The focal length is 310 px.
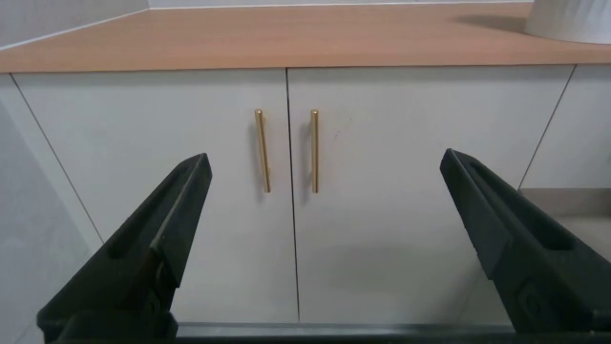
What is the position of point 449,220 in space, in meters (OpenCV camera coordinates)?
(0.270, 0.081, 0.574)

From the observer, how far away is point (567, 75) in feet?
1.35

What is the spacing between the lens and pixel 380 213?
560 mm

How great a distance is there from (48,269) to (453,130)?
2.260ft

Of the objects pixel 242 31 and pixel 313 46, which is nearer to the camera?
pixel 313 46

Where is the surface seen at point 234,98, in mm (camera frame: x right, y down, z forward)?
(-93, -105, 423)

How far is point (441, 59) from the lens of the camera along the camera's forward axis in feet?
1.30

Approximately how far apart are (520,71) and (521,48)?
1.86 inches

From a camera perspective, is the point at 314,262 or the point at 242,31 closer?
the point at 242,31

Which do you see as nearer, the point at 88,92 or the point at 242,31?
the point at 88,92

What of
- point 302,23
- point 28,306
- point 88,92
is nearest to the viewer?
point 88,92

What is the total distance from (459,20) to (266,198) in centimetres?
52.8

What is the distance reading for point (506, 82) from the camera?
41.6 centimetres

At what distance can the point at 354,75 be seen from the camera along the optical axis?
403 millimetres

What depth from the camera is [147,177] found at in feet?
1.65

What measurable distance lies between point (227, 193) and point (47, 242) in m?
0.31

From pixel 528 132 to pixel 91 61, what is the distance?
24.33 inches

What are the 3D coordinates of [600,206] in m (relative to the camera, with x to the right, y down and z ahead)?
(0.541, 0.055, 0.561)

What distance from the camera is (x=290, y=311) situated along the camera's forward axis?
29.54 inches

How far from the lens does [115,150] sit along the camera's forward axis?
473 millimetres

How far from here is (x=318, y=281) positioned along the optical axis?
2.224 feet

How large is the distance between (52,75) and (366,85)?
411 millimetres

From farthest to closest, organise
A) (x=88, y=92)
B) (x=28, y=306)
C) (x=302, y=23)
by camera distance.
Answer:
(x=302, y=23)
(x=28, y=306)
(x=88, y=92)
